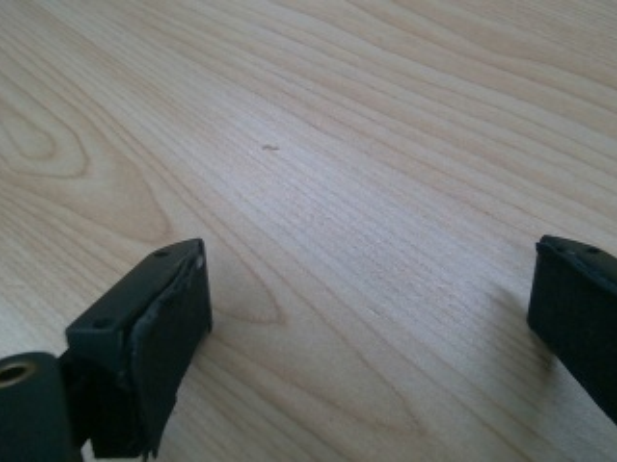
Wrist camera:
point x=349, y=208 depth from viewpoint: 119 mm
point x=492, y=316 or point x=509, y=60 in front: point x=492, y=316
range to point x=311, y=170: 126 mm
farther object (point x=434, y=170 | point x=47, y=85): point x=47, y=85
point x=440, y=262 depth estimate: 109 mm
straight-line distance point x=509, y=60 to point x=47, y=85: 162 mm
